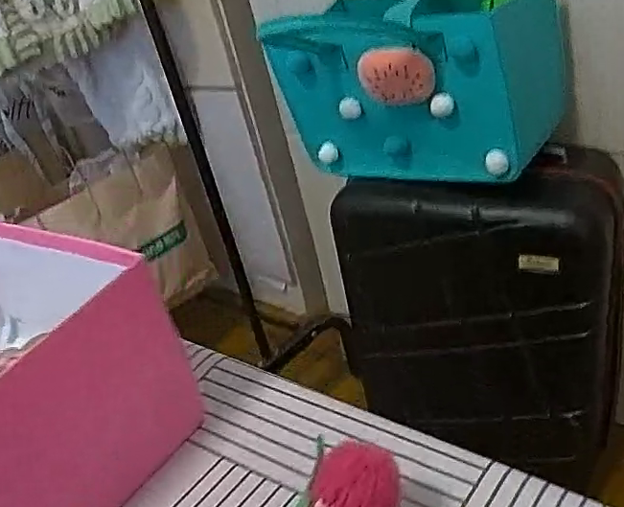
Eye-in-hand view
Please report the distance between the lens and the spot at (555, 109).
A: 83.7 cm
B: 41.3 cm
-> A
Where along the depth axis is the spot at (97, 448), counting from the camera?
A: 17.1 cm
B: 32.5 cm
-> B
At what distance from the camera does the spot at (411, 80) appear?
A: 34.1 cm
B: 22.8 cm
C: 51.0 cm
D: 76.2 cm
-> D
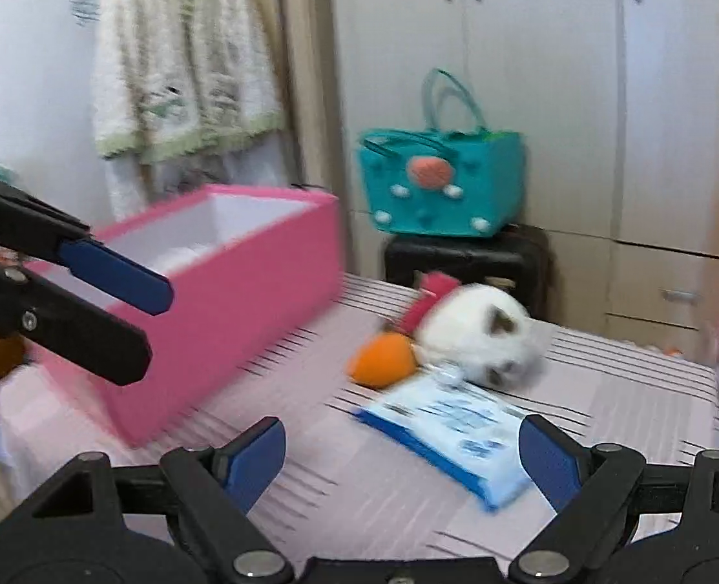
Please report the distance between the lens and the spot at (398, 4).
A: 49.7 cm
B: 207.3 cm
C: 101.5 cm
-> C
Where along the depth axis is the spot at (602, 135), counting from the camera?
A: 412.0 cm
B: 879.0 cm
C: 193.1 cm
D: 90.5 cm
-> D
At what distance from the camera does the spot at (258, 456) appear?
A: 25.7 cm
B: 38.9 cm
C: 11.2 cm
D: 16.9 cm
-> C
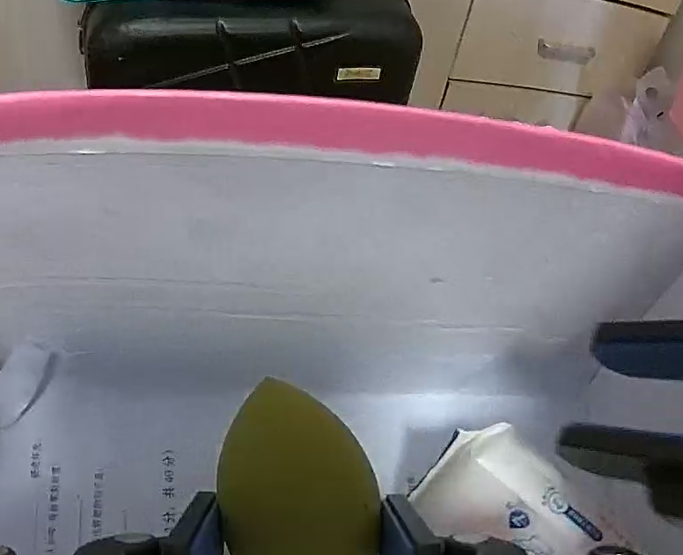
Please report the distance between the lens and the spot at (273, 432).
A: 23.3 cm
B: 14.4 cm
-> B
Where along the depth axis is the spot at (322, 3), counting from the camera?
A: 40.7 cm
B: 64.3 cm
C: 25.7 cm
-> B
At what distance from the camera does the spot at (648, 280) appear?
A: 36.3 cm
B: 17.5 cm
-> B
